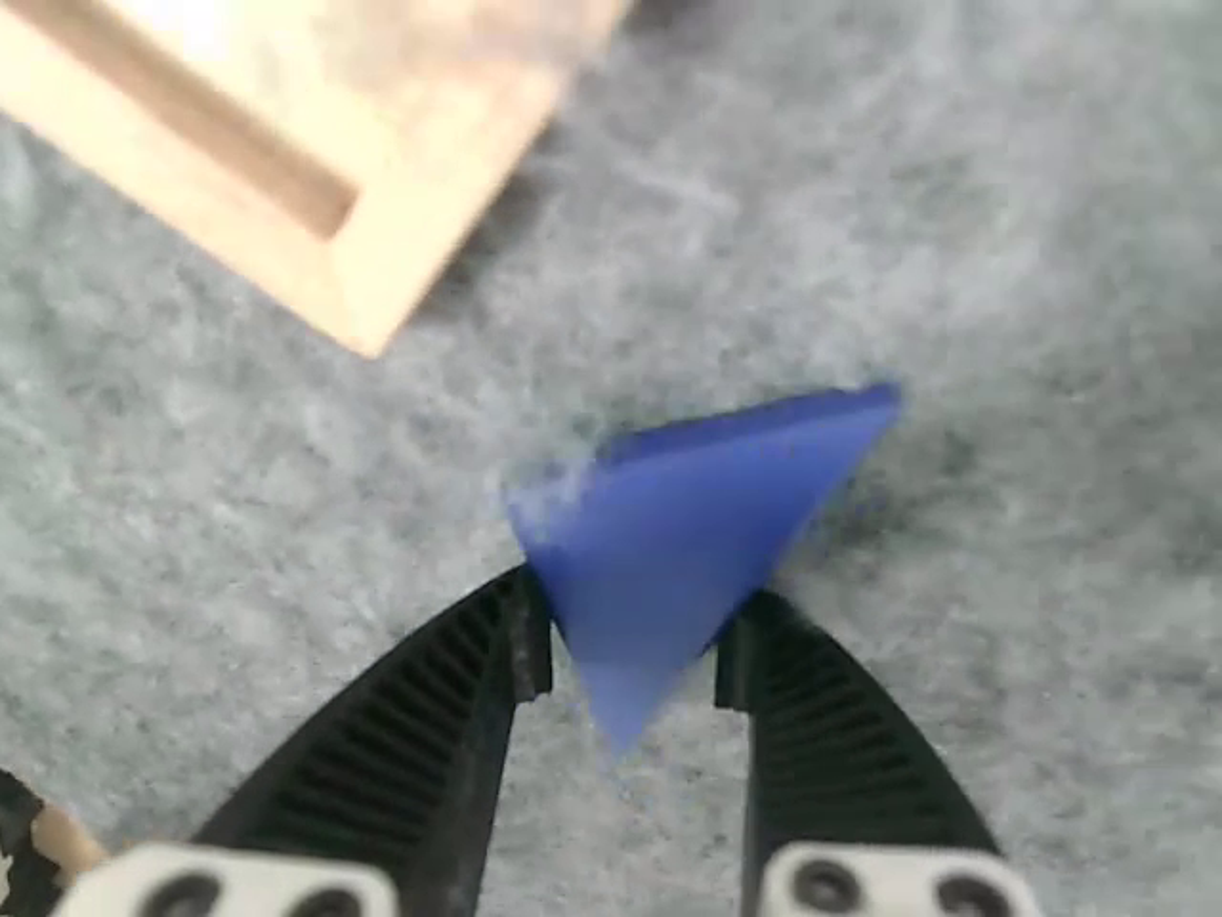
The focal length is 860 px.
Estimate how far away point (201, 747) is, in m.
0.148
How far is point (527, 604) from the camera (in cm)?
11.5
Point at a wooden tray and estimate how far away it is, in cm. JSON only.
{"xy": [392, 237], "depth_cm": 8.8}
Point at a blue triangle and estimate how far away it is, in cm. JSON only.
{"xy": [688, 518], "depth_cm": 11.0}
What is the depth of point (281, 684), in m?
0.136
